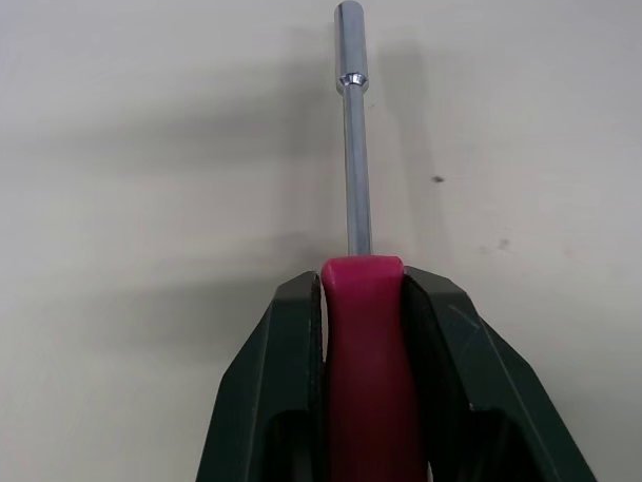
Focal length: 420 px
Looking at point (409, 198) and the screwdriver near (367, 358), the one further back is point (409, 198).
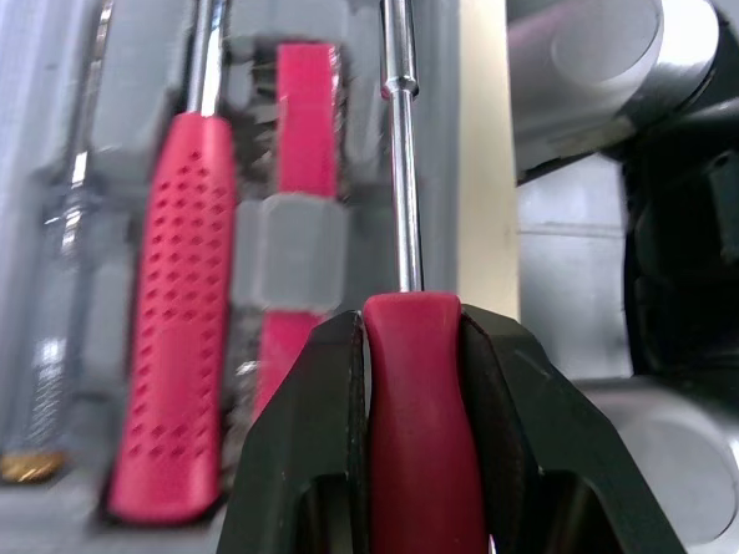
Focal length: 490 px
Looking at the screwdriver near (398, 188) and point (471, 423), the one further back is the screwdriver near (398, 188).
